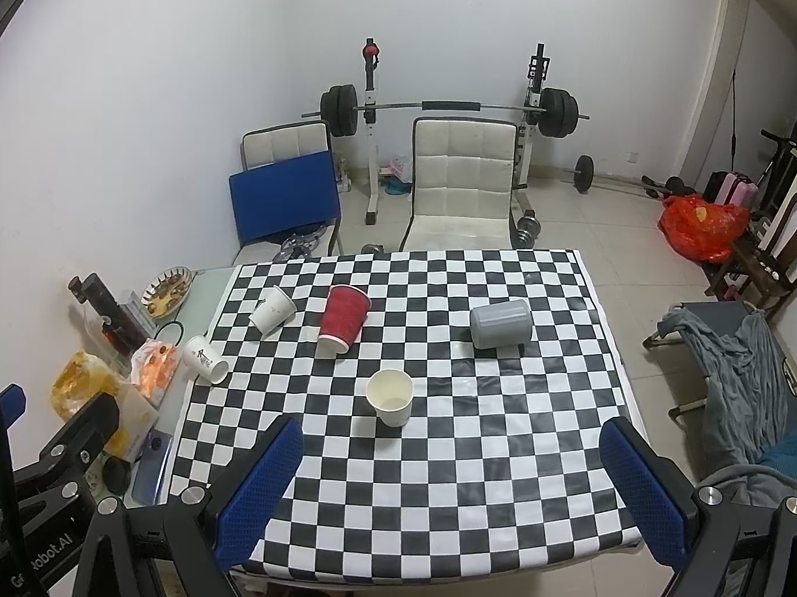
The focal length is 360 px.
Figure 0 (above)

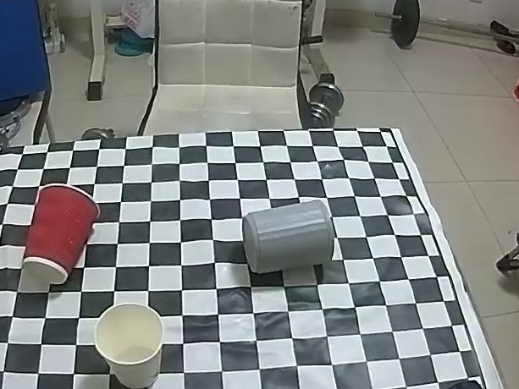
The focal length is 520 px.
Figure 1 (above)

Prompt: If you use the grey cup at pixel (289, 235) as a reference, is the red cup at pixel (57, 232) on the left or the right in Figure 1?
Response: left

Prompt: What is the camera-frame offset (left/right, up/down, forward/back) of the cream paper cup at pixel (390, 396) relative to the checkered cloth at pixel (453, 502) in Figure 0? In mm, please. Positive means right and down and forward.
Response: (-98, -169, 32)

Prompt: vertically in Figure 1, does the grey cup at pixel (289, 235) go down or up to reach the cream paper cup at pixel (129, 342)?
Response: down

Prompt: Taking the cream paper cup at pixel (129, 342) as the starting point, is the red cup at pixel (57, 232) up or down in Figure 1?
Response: up

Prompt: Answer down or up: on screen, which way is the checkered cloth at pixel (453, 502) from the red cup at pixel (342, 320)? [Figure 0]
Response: down

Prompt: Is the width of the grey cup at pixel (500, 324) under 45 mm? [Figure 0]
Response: no

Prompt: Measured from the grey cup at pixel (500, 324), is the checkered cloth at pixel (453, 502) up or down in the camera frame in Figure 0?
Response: down

